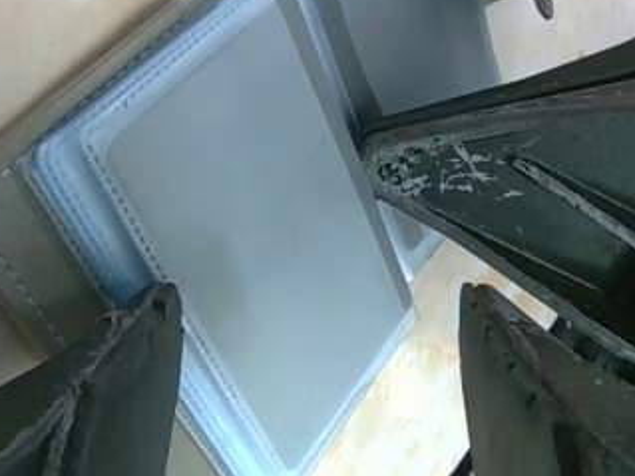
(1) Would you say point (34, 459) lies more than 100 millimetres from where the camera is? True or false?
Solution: False.
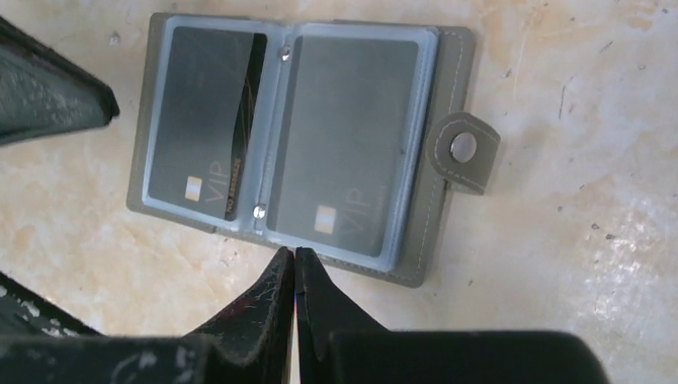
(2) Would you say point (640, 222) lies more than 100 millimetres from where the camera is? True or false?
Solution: True.
